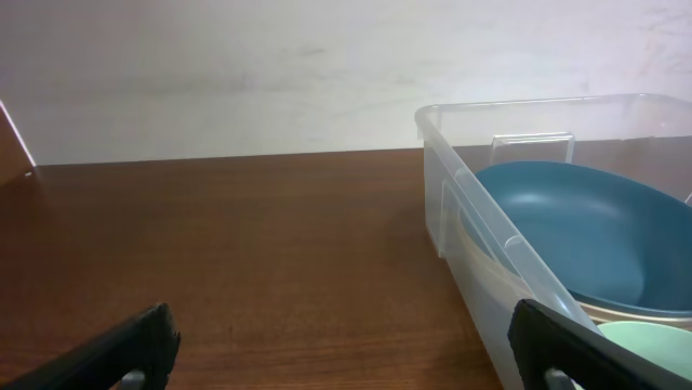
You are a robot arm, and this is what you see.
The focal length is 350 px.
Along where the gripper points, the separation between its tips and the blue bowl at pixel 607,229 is 22.9 cm.
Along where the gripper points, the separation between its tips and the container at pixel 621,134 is 31.6 cm.
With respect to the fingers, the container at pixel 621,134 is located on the right.
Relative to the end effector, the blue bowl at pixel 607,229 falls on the right.
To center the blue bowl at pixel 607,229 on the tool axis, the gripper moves 26.1 cm to the right and 11.1 cm down.
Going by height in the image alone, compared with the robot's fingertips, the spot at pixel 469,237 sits higher.
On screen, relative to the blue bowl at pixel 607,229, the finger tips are lower.
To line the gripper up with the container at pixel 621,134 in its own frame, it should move 31.2 cm to the right and 4.0 cm down.
